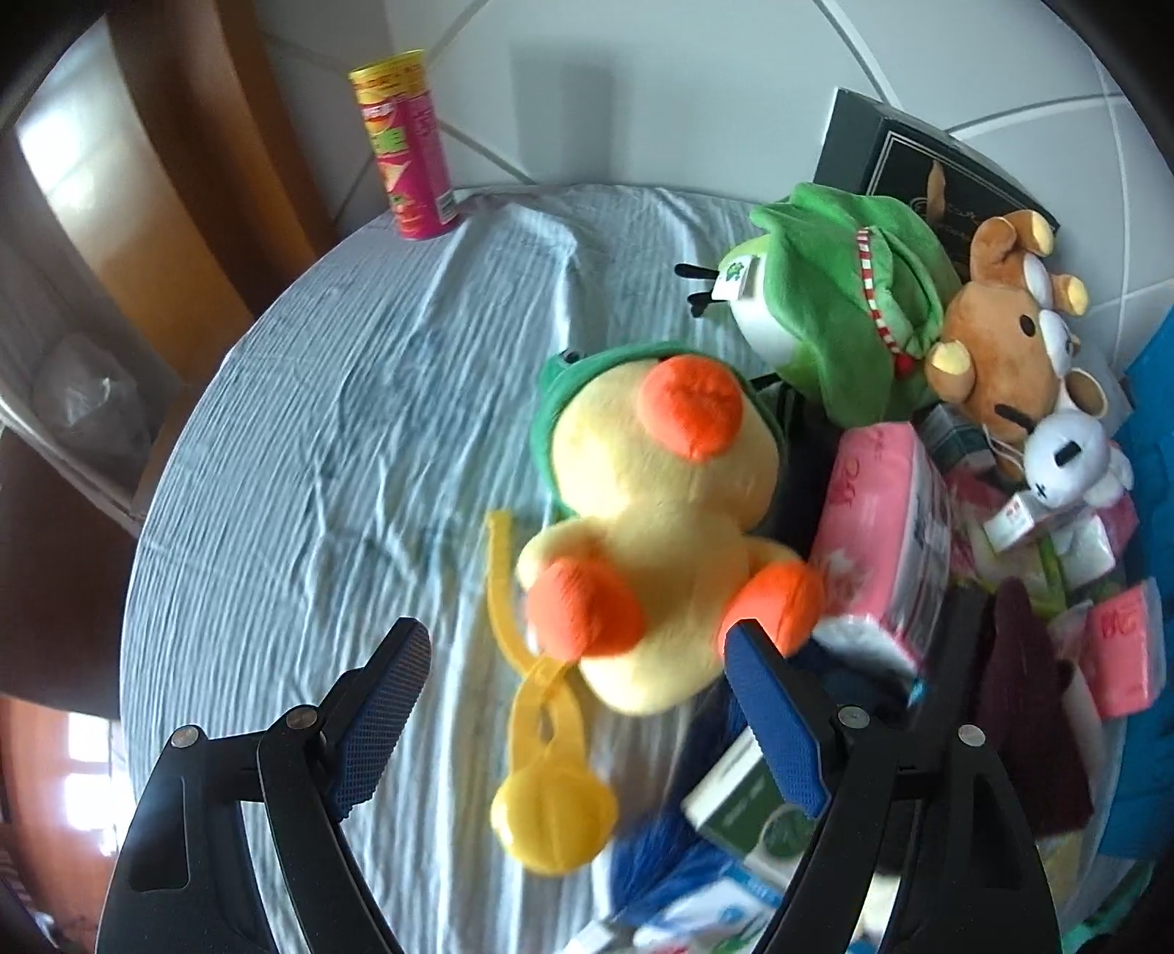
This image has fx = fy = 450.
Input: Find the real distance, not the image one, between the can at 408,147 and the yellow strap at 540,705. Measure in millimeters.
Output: 447 mm
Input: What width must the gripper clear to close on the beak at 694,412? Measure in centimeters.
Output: 4.5 cm
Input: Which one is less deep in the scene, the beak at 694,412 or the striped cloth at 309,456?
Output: the beak
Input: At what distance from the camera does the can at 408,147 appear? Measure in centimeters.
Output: 29.5 cm
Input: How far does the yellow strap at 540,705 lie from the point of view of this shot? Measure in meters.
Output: 0.191 m
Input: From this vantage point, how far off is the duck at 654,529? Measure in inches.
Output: 6.9 in
